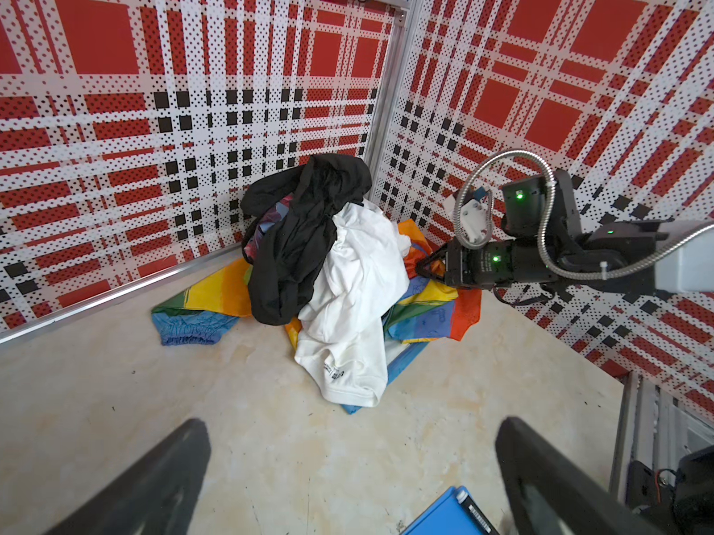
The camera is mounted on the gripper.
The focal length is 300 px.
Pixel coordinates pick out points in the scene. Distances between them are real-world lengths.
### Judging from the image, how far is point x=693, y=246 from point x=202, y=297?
61.4 centimeters

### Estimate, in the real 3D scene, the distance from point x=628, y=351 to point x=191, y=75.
92.2 centimeters

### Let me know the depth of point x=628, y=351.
61.9 centimeters

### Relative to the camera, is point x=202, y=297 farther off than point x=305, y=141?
nope

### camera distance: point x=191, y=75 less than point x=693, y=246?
nope

